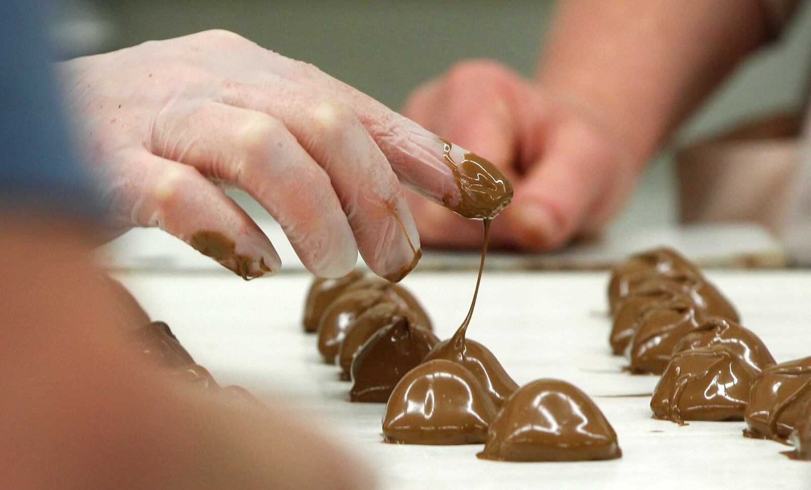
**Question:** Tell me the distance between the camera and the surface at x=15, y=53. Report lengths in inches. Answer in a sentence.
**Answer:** The distance from the camera to the surface at x=15, y=53 is 10.0in.

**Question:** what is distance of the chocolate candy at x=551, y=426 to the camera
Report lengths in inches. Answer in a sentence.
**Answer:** The image puts the chocolate candy at x=551, y=426 at a depth of 13.2in.

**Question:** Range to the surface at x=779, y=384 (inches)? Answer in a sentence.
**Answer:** The distance from the camera to the surface at x=779, y=384 is 14.1in.

